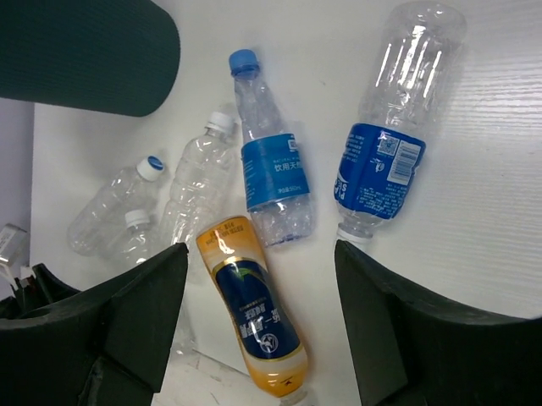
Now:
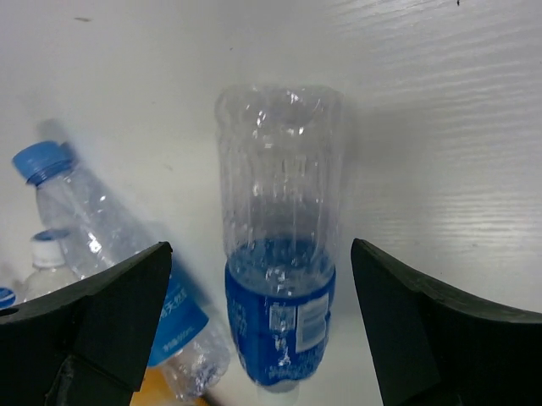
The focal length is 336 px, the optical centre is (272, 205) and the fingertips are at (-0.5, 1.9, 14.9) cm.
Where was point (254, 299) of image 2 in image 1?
[373, 131]
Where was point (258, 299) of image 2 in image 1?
[376, 132]
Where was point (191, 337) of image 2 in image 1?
[298, 193]
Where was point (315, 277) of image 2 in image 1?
[417, 128]
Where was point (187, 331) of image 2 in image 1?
[297, 187]
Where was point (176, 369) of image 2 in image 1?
[277, 214]
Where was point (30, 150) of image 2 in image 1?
[238, 52]
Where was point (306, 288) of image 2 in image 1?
[409, 130]
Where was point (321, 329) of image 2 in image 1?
[408, 173]
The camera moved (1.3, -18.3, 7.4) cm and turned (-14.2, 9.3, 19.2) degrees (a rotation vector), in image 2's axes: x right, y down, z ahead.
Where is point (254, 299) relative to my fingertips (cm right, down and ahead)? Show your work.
In image 1: (373, 131)
Lens distortion: small
With the camera's turn undone = (373, 131) rotated by (14.2, -9.3, -19.2) degrees = (278, 19)
Disparity in y = 19 - 299 = -280 px
Pixels from centre = 19 - 205 = -186 px
Depth = (focal length × move down - pixels from centre × move ahead) / disparity = (336 × (-18.3) - (-186) × 7.4) / (-280) = (-6148.8 - (-1376.4)) / (-280) = -4772.4 / (-280) = 17.0 cm
Right of the camera = (x - centre x) × depth / focal length = (254 - 272) × 17.0 / 336 = -0.9 cm
Down from the camera = (y - centre y) × depth / focal length = (299 - 205) × 17.0 / 336 = 4.8 cm
From the fingertips = (right, down, depth) - fingertips = (-0.9, 4.8, 17.0) - (-0.5, 1.9, 14.9) = (-0.4, 2.9, 2.1) cm
Between the fingers? no
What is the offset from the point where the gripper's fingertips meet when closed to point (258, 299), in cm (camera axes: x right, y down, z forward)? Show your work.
In image 1: (376, 132)
Lens distortion: small
With the camera's turn undone = (376, 132) rotated by (14.2, -9.3, -19.2) degrees = (281, 19)
Disparity in y = 19 - 299 = -280 px
Pixels from centre = 19 - 205 = -186 px
Depth = (focal length × move down - pixels from centre × move ahead) / disparity = (336 × (-18.3) - (-186) × 7.4) / (-280) = (-6148.8 - (-1376.4)) / (-280) = -4772.4 / (-280) = 17.0 cm
Right of the camera = (x - centre x) × depth / focal length = (258 - 272) × 17.0 / 336 = -0.7 cm
Down from the camera = (y - centre y) × depth / focal length = (299 - 205) × 17.0 / 336 = 4.8 cm
From the fingertips = (right, down, depth) - fingertips = (-0.7, 4.8, 17.0) - (-0.5, 1.9, 14.9) = (-0.2, 2.9, 2.1) cm
Between the fingers? no
